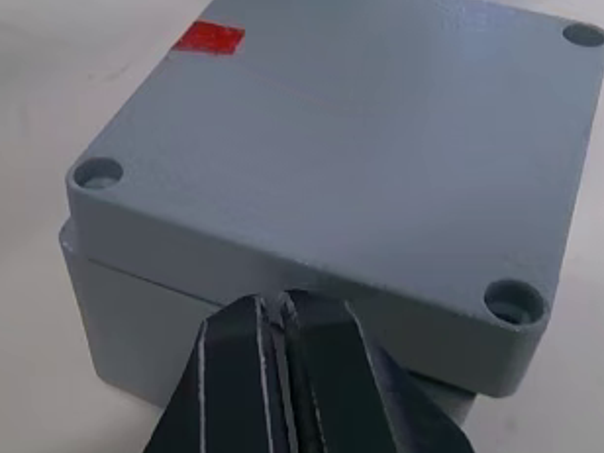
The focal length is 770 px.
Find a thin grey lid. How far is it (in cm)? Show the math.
Location: (369, 106)
Opposite edges: (146, 79), (568, 220)
Apparent size = √((568 − 146)² + (220 − 79)²) = 445 px
True size ≈ 6.8 cm
Depth = focal length × true size / apparent size = 770 × 6.8 / 445 = 11.8 cm
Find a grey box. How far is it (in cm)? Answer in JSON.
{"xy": [112, 302], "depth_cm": 12.6}
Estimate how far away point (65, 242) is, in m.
0.123
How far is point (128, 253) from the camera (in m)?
0.115
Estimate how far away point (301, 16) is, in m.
0.139
